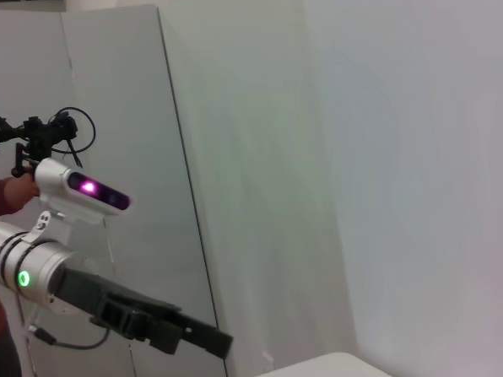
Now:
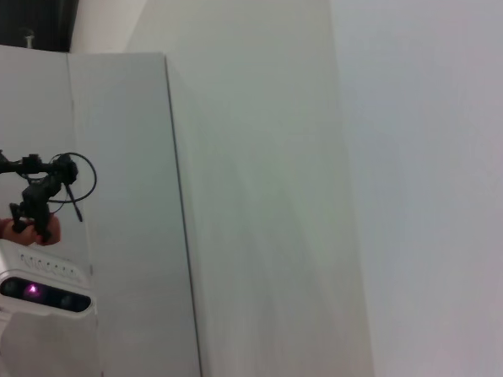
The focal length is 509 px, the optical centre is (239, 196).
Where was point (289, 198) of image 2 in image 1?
[279, 151]
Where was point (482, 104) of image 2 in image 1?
[424, 85]
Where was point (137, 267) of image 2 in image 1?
[145, 217]
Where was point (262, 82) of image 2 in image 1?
[250, 38]
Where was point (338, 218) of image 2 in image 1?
[323, 170]
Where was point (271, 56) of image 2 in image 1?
[257, 13]
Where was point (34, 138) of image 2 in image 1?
[37, 100]
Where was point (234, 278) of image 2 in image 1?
[235, 224]
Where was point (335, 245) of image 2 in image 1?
[322, 196]
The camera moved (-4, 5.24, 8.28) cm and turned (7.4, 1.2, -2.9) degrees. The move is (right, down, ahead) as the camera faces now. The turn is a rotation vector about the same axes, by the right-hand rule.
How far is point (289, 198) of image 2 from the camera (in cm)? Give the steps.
In image 1: (279, 151)
Lens distortion: small
Corrected for the turn = (279, 151) rotated by (-7.4, -1.2, 2.9) degrees = (269, 219)
Shift in y = 219 − 198 = 21 px
Pixels from centre = 219 − 196 = 23 px
Depth = (focal length × move down − pixels from centre × move ahead) / shift = (509 × 5.24 − 23 × 8.28) / 21 = (2667.16 − 190.44) / 21 = 2476.72 / 21 = 117.9 cm
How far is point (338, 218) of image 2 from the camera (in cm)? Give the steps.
In image 1: (323, 170)
Lens distortion: small
Corrected for the turn = (323, 170) rotated by (-7.4, -1.2, 2.9) degrees = (312, 240)
Shift in x = 312 − 338 = -26 px
Pixels from centre = 312 − 239 = 73 px
Depth = (focal length × move right − pixels from centre × move ahead) / shift = (509 × (-4) − 73 × 8.28) / (-26) = (-2036 − 604.44) / (-26) = -2640.44 / (-26) = 101.6 cm
